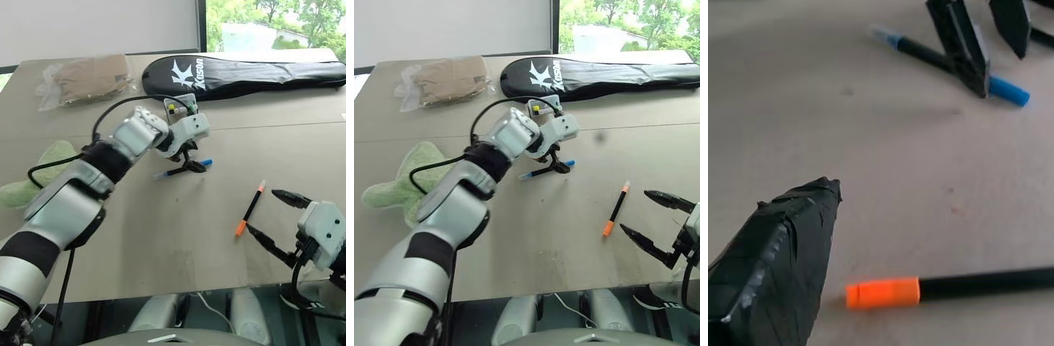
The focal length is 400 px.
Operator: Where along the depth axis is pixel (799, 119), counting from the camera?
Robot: 237 mm
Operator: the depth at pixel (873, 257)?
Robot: 181 mm
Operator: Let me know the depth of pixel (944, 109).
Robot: 247 mm
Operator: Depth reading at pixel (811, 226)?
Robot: 85 mm
